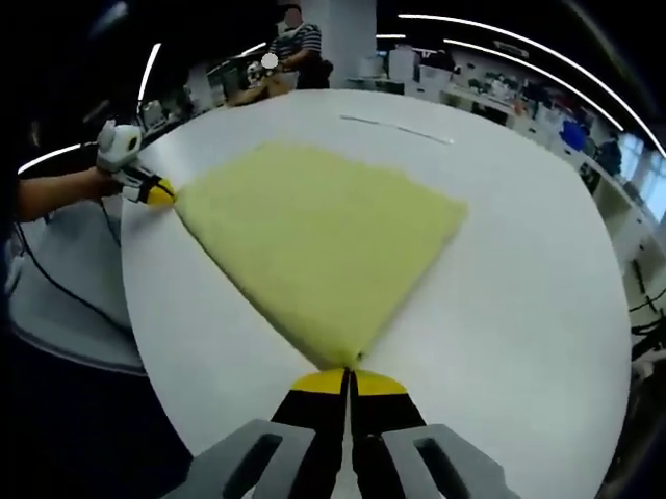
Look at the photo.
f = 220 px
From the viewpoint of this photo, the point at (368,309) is 144 mm away.
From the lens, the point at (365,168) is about 268 mm away.
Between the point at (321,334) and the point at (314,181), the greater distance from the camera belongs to the point at (314,181).
